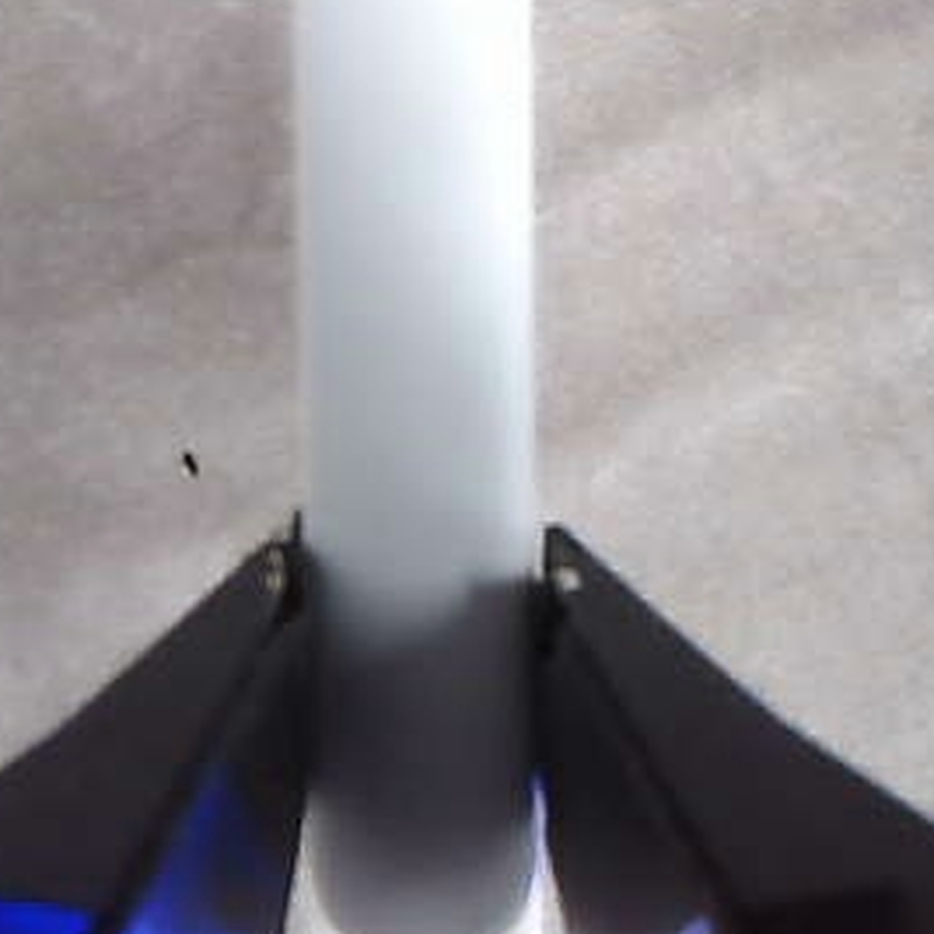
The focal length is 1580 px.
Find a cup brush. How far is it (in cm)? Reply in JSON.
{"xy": [404, 15], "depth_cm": 11.2}
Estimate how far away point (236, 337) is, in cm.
32.6
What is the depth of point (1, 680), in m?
0.299
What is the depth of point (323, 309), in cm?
11.6
